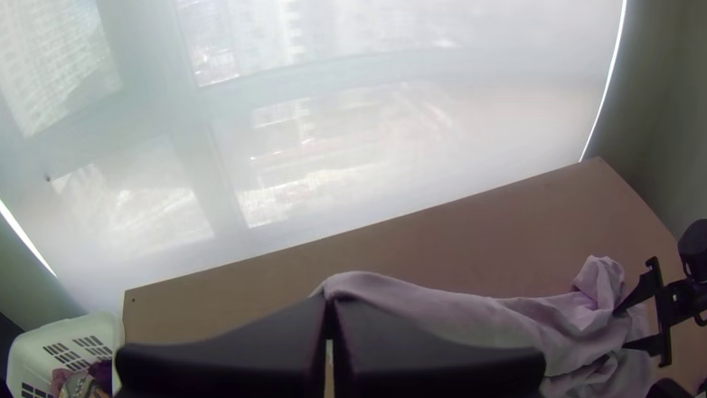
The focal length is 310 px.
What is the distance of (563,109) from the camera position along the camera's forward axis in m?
0.83

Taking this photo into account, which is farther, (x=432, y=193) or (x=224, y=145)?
(x=432, y=193)

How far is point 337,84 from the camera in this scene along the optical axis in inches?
23.47

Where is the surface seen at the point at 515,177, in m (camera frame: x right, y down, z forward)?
(0.549, -0.079, 0.954)

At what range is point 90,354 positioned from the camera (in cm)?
42.0

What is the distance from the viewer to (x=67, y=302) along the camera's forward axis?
25.88 inches

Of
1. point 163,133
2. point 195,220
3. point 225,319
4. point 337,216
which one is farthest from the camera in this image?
point 337,216

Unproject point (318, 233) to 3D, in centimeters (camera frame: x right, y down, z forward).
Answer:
(-9.4, 9.4, 83.7)

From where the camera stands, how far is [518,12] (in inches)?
22.98

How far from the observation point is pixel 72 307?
0.68 meters

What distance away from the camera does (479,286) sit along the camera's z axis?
44.6cm

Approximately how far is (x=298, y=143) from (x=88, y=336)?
0.60 meters

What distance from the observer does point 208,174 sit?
0.61 m

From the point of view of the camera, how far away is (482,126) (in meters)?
0.77

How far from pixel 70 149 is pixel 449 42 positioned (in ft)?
2.74

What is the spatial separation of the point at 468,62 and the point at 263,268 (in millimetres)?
622

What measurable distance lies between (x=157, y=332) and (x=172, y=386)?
0.49 meters

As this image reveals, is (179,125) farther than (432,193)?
No

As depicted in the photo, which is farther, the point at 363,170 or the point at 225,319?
the point at 363,170

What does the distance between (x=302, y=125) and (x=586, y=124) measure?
102.6 centimetres

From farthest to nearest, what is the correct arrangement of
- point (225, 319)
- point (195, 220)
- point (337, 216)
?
point (337, 216) → point (195, 220) → point (225, 319)

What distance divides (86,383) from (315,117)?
0.75m

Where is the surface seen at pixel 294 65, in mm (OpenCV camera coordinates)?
(-107, -252, 542)
